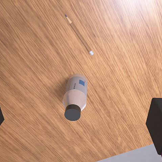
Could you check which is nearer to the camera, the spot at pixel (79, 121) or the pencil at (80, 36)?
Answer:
the pencil at (80, 36)
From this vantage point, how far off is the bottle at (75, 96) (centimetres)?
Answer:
29.8 cm
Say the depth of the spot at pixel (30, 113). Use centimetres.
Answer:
45.0 cm
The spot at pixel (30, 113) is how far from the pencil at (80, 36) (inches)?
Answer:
10.6 in
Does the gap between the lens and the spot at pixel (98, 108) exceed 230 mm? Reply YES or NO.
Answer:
YES
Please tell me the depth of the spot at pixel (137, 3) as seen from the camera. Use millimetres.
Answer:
289 mm
